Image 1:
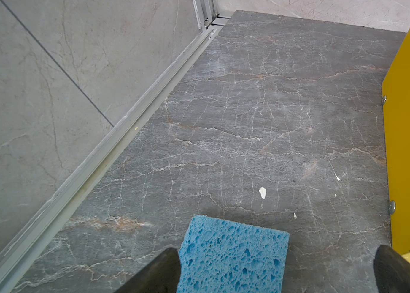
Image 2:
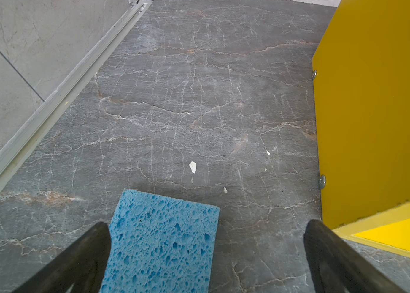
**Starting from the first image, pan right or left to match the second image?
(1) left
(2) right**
2

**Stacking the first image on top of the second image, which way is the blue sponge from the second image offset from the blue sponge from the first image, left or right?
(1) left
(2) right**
1

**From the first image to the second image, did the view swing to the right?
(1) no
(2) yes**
2

